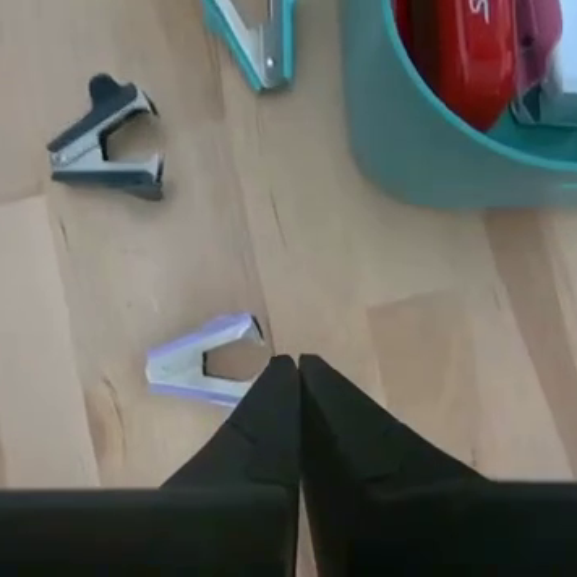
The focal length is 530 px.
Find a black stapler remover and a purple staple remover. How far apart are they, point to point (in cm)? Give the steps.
Black stapler remover: pixel (83, 166), depth ≈ 23.6 cm
Purple staple remover: pixel (177, 376), depth ≈ 23.6 cm
Difference across the image ≈ 10.4 cm
Depth difference = 23.6 − 23.6 = 0.0 cm
Distance = √(difference across the image² + depth difference²) = √(10.4² + 0.0²) = 10.4 cm
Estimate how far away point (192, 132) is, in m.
0.253
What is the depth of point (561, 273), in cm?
25.0
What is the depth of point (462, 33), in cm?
19.3
